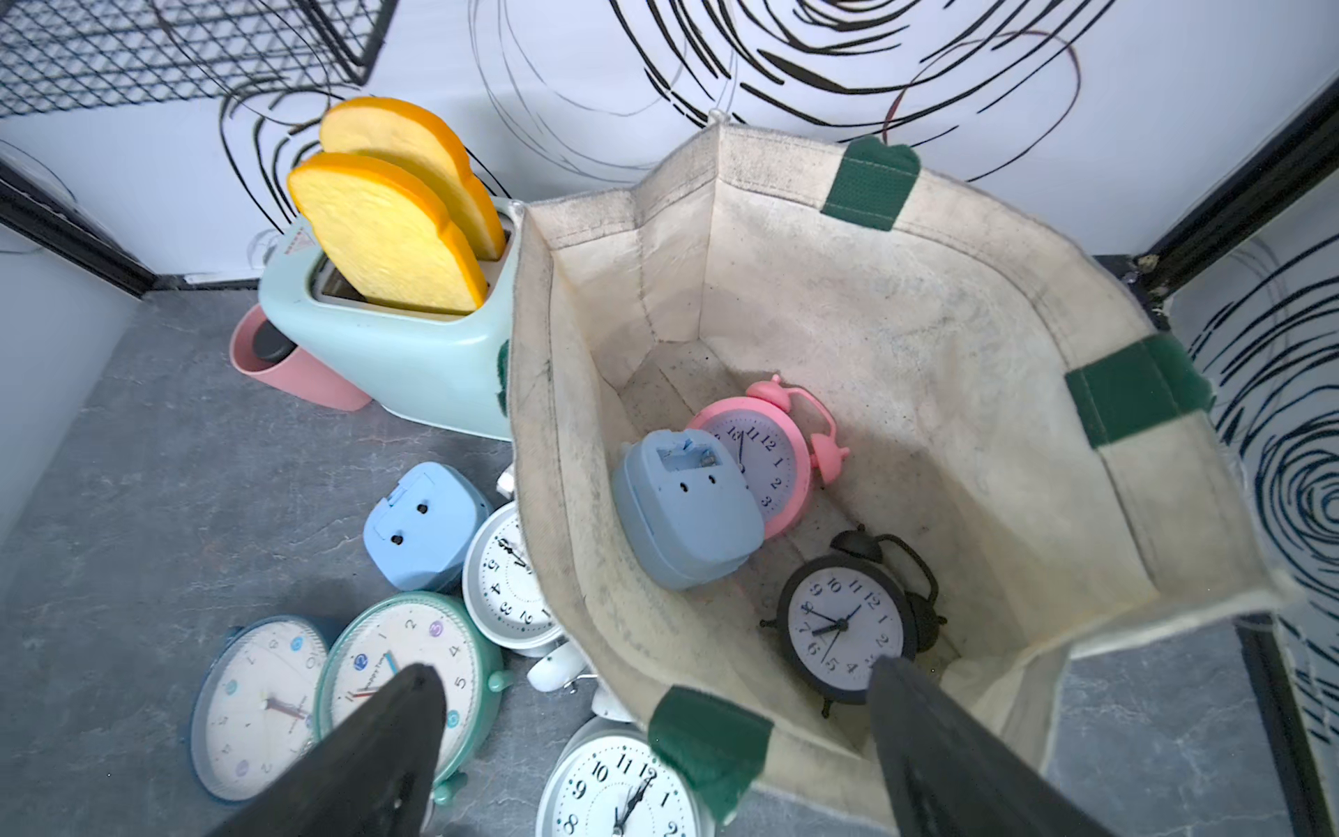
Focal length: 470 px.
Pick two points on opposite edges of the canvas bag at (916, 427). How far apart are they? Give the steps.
True size: about 26.7 cm
Endpoints: (545, 595), (1148, 323)
Size in pixels = sqrt((1148 - 545)^2 + (595 - 323)^2) = 662 px
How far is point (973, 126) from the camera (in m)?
0.355
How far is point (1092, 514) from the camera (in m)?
0.188
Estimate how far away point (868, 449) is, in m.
0.353
